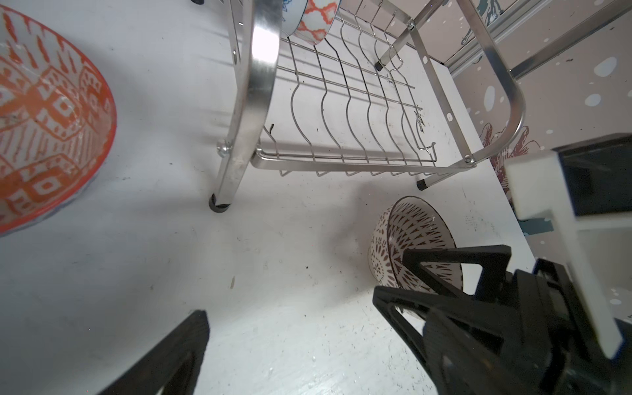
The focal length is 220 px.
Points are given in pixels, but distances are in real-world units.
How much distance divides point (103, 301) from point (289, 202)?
0.146 metres

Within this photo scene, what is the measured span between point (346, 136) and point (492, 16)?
63.7 cm

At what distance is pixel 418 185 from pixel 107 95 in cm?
36.8

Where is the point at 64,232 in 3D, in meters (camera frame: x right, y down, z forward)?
(-0.153, 0.023, 0.135)

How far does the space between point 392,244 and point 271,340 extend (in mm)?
163

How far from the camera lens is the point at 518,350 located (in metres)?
0.098

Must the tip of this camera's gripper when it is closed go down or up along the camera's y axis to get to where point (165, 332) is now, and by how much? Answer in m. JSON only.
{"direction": "down", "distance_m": 0.034}

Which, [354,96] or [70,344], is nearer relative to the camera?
[70,344]

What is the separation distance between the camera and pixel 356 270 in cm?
24.1

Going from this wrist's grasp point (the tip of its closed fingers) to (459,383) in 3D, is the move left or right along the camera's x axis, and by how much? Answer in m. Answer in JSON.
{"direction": "right", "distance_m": 0.051}

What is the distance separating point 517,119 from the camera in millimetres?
258

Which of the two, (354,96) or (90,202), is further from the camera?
(354,96)

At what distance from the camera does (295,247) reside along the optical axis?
212mm

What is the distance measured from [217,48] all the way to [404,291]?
283 mm

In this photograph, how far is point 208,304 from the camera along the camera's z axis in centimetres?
16.1

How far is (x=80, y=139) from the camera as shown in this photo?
0.140 m

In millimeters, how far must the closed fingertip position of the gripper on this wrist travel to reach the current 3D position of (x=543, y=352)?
101

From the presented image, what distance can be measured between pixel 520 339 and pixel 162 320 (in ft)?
0.652

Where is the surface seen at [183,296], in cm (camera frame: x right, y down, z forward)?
(-9.2, 6.8, 15.5)

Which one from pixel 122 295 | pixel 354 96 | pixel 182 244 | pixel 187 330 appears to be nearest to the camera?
pixel 187 330

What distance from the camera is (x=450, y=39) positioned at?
0.633 metres

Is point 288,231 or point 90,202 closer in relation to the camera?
point 90,202

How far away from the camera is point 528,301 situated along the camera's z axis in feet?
0.397

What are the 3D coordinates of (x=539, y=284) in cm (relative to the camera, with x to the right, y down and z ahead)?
(13.6, 5.2, 13.4)

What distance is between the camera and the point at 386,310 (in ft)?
0.516

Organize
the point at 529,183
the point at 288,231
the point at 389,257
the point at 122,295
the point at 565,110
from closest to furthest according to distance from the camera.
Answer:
the point at 529,183
the point at 122,295
the point at 389,257
the point at 288,231
the point at 565,110

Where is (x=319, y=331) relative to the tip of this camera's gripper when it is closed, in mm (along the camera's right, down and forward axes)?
(5, 64, 103)
